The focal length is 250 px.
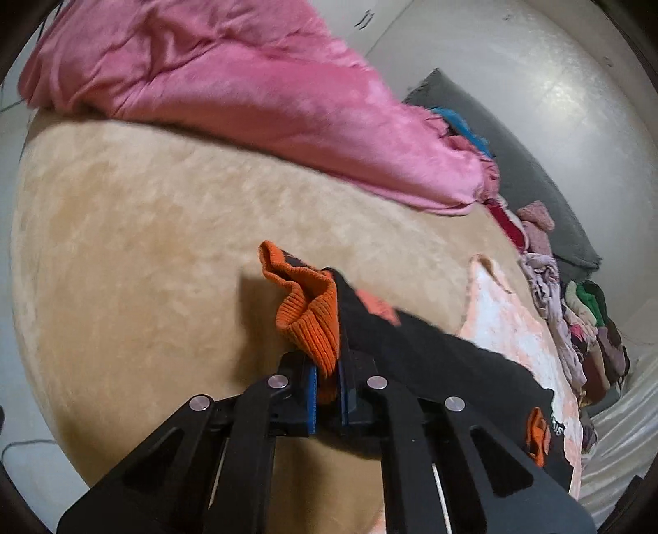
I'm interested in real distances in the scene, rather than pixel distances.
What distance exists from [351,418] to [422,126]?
589mm

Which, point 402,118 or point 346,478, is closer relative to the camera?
point 346,478

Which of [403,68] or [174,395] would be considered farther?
[403,68]

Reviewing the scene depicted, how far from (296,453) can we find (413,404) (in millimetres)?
78

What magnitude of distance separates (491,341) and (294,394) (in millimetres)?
337

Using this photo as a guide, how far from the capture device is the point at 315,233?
230 mm

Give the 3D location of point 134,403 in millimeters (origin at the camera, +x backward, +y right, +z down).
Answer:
(-79, -89, 62)

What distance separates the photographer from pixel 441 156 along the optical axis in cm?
47.4

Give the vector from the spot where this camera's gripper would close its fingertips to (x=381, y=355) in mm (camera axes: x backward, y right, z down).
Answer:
(-27, 36, 22)

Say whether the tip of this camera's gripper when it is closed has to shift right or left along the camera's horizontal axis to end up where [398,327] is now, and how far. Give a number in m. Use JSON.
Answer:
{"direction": "right", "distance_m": 0.056}

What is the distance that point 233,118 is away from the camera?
0.736 ft

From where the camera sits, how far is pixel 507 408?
0.197 metres

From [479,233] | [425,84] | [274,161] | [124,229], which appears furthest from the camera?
[425,84]

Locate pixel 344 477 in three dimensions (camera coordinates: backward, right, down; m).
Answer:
(-0.105, 0.010, 0.115)

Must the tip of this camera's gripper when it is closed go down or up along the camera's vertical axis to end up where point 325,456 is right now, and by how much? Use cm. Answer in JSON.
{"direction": "down", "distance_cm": 6.6}

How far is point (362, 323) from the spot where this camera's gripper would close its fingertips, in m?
0.036

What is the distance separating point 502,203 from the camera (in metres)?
1.401

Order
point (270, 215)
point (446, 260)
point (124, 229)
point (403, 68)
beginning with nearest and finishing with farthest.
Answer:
point (124, 229)
point (270, 215)
point (446, 260)
point (403, 68)

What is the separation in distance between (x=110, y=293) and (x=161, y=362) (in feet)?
0.161

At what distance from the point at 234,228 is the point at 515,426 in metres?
0.341

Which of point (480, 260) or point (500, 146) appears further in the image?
point (500, 146)

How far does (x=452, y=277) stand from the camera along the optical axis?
343 millimetres

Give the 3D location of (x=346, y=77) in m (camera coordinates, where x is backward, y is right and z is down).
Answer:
(-0.287, 0.028, -0.280)

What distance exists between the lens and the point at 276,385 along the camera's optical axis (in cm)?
7.5

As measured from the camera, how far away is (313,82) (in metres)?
0.243

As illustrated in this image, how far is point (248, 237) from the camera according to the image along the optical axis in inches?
7.13

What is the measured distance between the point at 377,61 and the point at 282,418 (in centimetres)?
286.9
